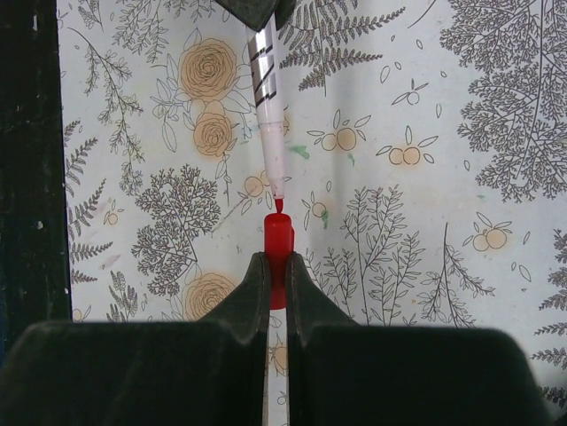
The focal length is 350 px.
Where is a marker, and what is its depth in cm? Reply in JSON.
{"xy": [260, 42], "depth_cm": 11.4}
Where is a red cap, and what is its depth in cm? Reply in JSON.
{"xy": [278, 232], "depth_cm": 13.6}
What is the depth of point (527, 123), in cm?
17.5
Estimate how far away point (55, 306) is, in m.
0.248
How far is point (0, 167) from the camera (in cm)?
25.9
